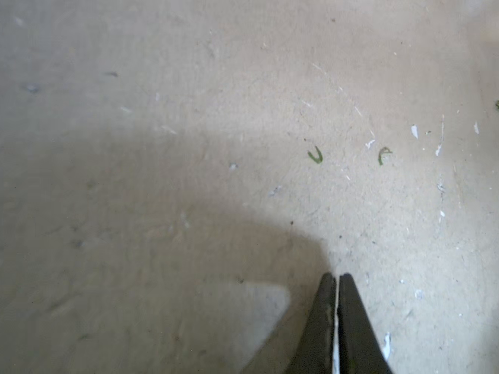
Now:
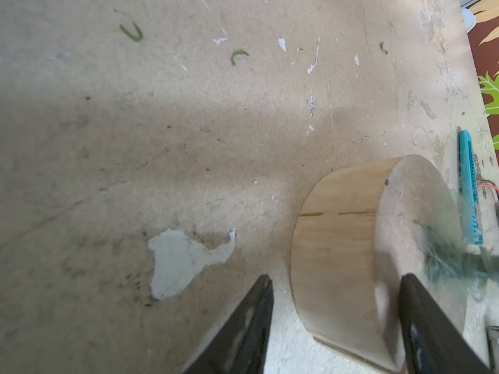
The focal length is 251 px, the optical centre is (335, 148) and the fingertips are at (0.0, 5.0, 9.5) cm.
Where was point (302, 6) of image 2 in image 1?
[427, 87]
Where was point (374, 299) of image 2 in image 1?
out of view
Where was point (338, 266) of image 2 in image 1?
out of view
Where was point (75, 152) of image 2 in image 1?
[286, 273]
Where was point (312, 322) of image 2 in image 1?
out of view
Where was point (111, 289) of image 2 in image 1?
out of view
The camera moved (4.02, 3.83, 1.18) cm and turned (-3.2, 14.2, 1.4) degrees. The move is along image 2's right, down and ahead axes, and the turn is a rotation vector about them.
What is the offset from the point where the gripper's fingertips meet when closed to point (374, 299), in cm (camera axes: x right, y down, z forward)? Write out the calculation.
Match in image 1: out of view, so can't triangulate
Estimated depth: about 9.0 cm
Right of the camera: about 1.4 cm
Down from the camera: about 5.1 cm
From the fingertips = (right, down, depth) - fingertips = (1.4, 5.1, 9.0) - (0.0, 5.0, 9.5) = (1.4, 0.1, -0.5) cm
Between the fingers? yes
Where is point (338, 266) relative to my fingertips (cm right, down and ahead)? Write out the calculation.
Match in image 1: out of view, so can't triangulate
Estimated depth: about 10.2 cm
Right of the camera: about 0.1 cm
Down from the camera: about 4.5 cm
From the fingertips = (right, down, depth) - fingertips = (0.1, 4.5, 10.2) - (0.0, 5.0, 9.5) = (0.1, -0.5, 0.7) cm
Between the fingers? maybe
